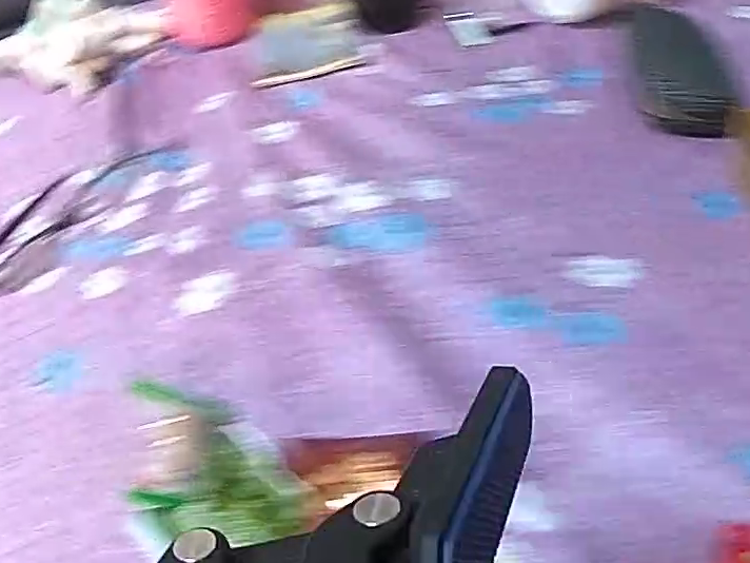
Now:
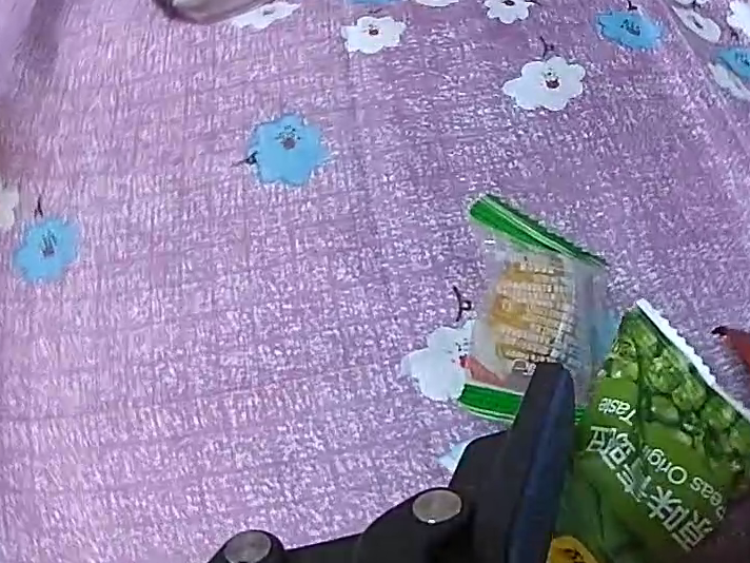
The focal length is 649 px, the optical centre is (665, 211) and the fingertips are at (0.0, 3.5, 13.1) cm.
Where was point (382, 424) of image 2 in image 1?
[115, 527]
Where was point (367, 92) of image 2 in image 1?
[102, 323]
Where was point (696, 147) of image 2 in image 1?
[297, 313]
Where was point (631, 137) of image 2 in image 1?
[256, 317]
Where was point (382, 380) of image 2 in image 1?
[111, 501]
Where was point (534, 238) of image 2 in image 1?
[176, 403]
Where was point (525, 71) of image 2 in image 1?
[193, 286]
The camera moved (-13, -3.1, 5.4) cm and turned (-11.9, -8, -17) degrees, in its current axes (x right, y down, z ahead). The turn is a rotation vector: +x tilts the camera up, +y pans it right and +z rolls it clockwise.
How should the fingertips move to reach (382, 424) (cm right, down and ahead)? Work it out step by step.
In image 1: (115, 527)
Lens distortion: too large to triangulate
Estimated depth ≈ 13.6 cm
Right of the camera ≈ -6.6 cm
Down from the camera ≈ 5.0 cm
From the fingertips = (right, down, depth) − fingertips = (-6.6, 5.0, 13.6) − (0.0, 3.5, 13.1) = (-6.6, 1.5, 0.5) cm
Would closing now pinch that exact spot? no
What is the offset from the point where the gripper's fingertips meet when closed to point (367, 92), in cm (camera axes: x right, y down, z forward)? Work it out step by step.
In image 1: (102, 323)
Lens distortion: too large to triangulate
Estimated depth ≈ 18.8 cm
Right of the camera ≈ -9.5 cm
Down from the camera ≈ -3.8 cm
From the fingertips = (right, down, depth) − fingertips = (-9.5, -3.8, 18.8) − (0.0, 3.5, 13.1) = (-9.5, -7.3, 5.7) cm
Would closing now pinch that exact spot? no
